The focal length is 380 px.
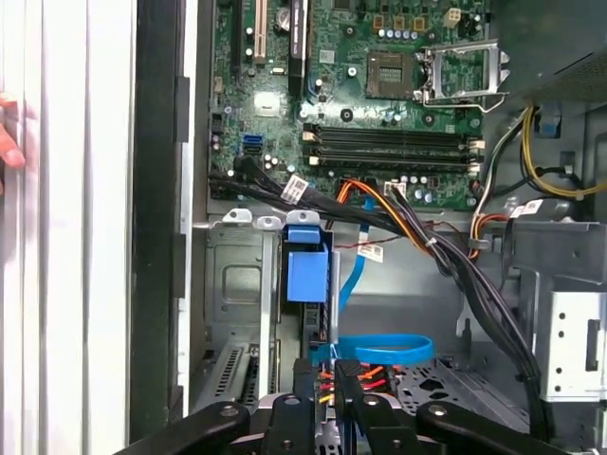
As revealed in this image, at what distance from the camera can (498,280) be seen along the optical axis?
0.937 ft

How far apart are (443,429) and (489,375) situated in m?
0.265

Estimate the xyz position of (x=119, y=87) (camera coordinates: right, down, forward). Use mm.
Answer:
(-86, -68, 177)

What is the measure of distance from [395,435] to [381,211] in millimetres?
221

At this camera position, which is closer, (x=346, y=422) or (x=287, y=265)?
(x=346, y=422)

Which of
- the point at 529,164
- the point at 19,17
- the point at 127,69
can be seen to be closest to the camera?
the point at 127,69

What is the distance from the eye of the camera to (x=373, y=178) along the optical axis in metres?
0.326

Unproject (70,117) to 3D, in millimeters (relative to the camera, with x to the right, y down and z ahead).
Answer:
(-214, -107, 346)

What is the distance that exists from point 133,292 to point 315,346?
0.098 metres

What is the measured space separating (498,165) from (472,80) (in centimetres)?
8.2

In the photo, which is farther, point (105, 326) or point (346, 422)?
point (105, 326)

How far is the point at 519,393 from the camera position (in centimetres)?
28.4

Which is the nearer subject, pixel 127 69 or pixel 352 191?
pixel 127 69

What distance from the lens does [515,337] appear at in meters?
0.244

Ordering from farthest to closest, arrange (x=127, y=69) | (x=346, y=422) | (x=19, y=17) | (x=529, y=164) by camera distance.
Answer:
(x=19, y=17), (x=529, y=164), (x=127, y=69), (x=346, y=422)

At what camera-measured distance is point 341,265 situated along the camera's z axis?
360 millimetres

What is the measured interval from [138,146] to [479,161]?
27.9 centimetres

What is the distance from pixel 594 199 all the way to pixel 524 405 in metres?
0.192

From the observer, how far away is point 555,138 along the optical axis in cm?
35.8

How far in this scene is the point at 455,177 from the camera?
345 millimetres

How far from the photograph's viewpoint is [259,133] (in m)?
0.334

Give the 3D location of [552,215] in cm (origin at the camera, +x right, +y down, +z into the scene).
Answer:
(23.0, -1.5, 34.1)

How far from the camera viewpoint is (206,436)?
0.094 m
